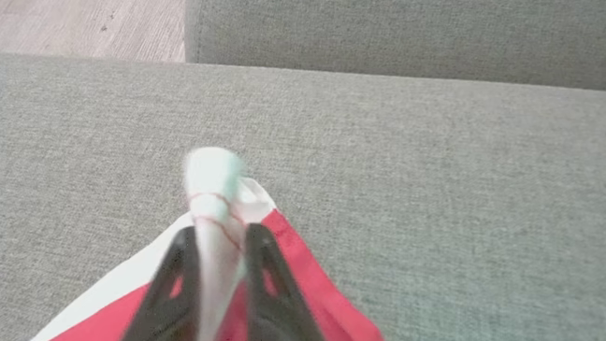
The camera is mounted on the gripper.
**What's the distance to pixel [77, 96] from the camera position? I need it in cm. Roughly is fine. Just the number.**
20

**Is it the case that pixel [550, 21] lies farther from the camera than pixel [425, 304]?**
yes

**Could you figure out which of pixel [128, 174] and pixel [342, 329] is farther away?**
pixel [128, 174]

**Tell me how far into the scene pixel [497, 241] sits, measured from the camera. I need it in cm. Roughly is fine. Just the number.**
15

**Find out if pixel [245, 63] is farther than 20 centimeters from the camera**
yes

**Determine the distance from pixel [77, 96] to pixel [550, 21]. I need it in cm. Roughly is fine. Just the number.**
26

